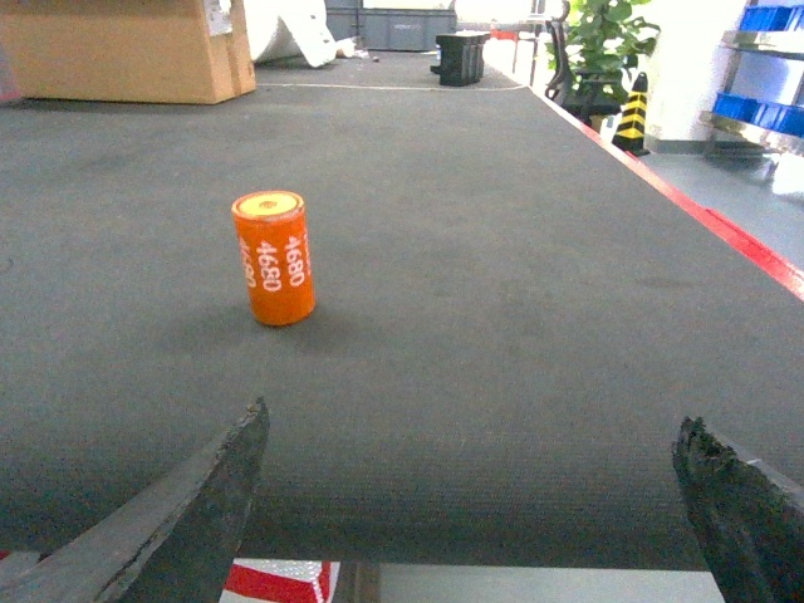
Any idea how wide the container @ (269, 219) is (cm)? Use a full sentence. The container @ (269, 219) measures 4.3 centimeters across.
